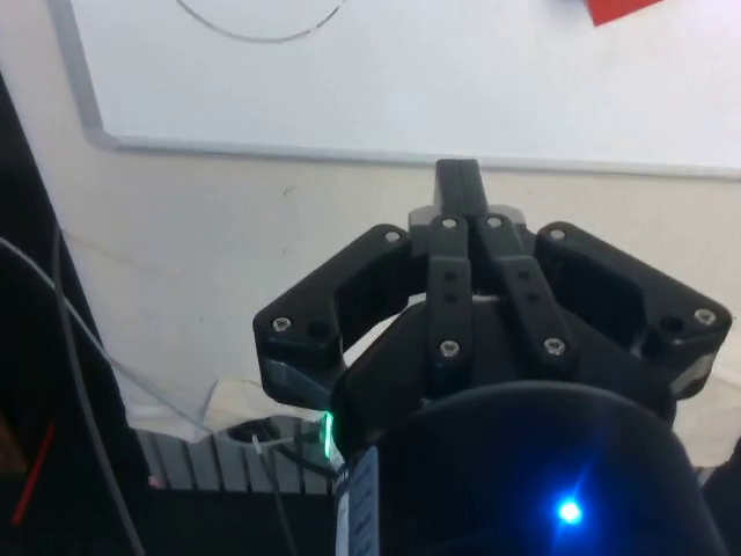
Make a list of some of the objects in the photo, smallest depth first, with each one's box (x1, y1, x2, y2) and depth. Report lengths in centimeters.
- white whiteboard: [50, 0, 741, 177]; 56.7 cm
- red object: [12, 422, 56, 526]; 106.7 cm

